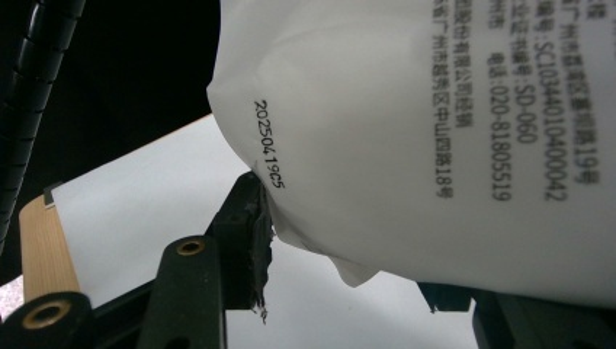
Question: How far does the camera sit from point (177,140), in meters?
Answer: 0.381 meters.

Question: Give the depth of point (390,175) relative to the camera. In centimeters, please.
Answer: 6.2 centimeters.

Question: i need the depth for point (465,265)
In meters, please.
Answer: 0.062 meters.

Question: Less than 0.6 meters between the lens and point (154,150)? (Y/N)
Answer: Y.

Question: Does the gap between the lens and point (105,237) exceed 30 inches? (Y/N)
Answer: N.

